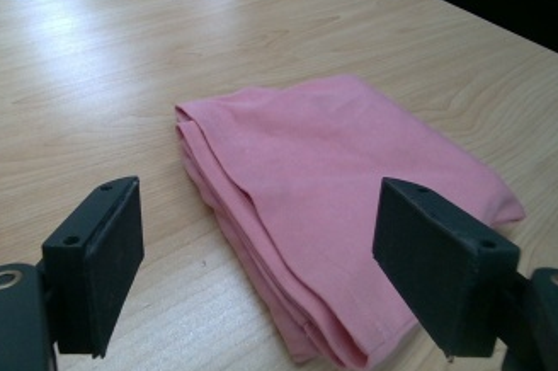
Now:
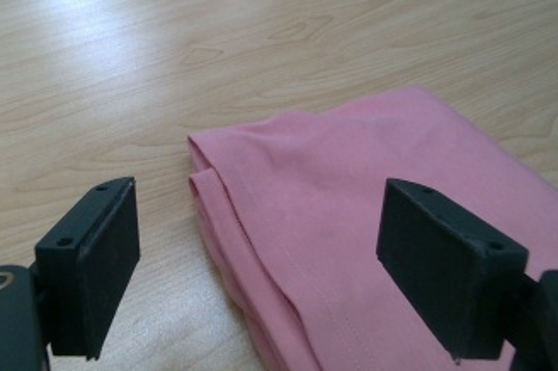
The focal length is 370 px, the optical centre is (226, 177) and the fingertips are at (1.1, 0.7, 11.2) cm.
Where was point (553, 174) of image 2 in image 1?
[448, 133]
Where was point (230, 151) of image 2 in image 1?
[208, 112]
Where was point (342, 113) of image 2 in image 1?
[292, 91]
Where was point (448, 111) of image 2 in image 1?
[374, 92]
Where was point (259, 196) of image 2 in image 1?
[233, 145]
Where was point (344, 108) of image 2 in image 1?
[293, 88]
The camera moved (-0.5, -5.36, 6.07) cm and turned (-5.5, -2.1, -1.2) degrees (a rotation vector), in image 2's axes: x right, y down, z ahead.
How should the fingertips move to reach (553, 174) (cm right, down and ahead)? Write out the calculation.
In image 1: (448, 133)
Lens distortion: small
With the camera's turn undone = (448, 133) rotated by (5.5, 2.1, 1.2) degrees = (472, 100)
Parallax in x = 472 - 553 = -81 px
Pixels from centre = 472 - 226 = 246 px
Depth = (focal length × move right - pixels from centre × move ahead) / parallax = (370 × (-0.5) - 246 × 6.07) / (-81) = (-185 - 1493.22) / (-81) = -1678.22 / (-81) = 20.7 cm
Right of the camera ≈ 18.6 cm
Down from the camera ≈ -0.2 cm
From the fingertips = (right, down, depth) - fingertips = (18.6, -0.2, 20.7) - (1.1, 0.7, 11.2) = (17.5, -0.9, 9.5) cm
Between the fingers? no
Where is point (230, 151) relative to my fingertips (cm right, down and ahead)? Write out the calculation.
In image 1: (208, 112)
Lens distortion: small
With the camera's turn undone = (208, 112) rotated by (5.5, 2.1, 1.2) degrees = (223, 74)
Parallax in y = 74 - 151 = -77 px
Pixels from centre = 74 - 177 = -103 px
Depth = (focal length × move down - pixels from centre × move ahead) / parallax = (370 × (-5.36) - (-103) × 6.07) / (-77) = (-1983.2 - (-625.21)) / (-77) = -1357.99 / (-77) = 17.6 cm
Right of the camera = (x - centre x) × depth / focal length = (230 - 226) × 17.6 / 370 = 0.2 cm
Down from the camera = (y - centre y) × depth / focal length = (151 - 177) × 17.6 / 370 = -1.2 cm
From the fingertips = (right, down, depth) - fingertips = (0.2, -1.2, 17.6) - (1.1, 0.7, 11.2) = (-0.9, -1.9, 6.4) cm
Between the fingers? no
